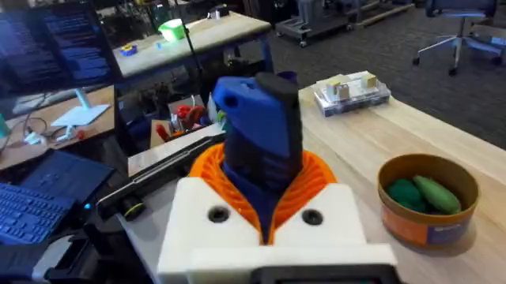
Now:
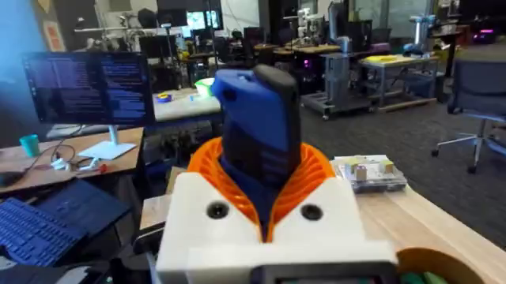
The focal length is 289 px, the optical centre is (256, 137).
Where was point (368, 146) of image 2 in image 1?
[350, 65]
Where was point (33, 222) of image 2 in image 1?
[18, 201]
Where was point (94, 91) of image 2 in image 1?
[45, 53]
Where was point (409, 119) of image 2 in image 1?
[387, 30]
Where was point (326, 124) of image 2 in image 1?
[304, 49]
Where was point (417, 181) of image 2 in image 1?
[400, 91]
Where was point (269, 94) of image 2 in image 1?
moved
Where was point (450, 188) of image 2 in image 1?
[432, 93]
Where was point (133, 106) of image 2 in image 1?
[93, 63]
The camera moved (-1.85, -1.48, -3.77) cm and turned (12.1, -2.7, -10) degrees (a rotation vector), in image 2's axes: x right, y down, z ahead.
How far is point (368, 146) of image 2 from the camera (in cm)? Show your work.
Same point in image 1: (350, 65)
Lens distortion: small
Corrected for the turn = (350, 65) rotated by (-12.1, 2.7, 10) degrees = (369, 145)
Disparity in x = 369 - 368 = 1 px, too small to triangulate
Estimated depth ≈ 322.7 cm
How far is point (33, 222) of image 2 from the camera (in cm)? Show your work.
Same point in image 1: (18, 201)
Lens distortion: small
Corrected for the turn = (18, 201) rotated by (-12.1, 2.7, 10) degrees = (15, 221)
Disparity in x = 15 - 33 = -18 px
Pixels from centre = 15 - 256 = -241 px
Depth = (focal length * move right - pixels from centre * move ahead) / disparity = (289 * (-1.85) - (-241) * (-3.77)) / (-18) = (-534.65 - 908.57) / (-18) = -1443.22 / (-18) = 80.2 cm
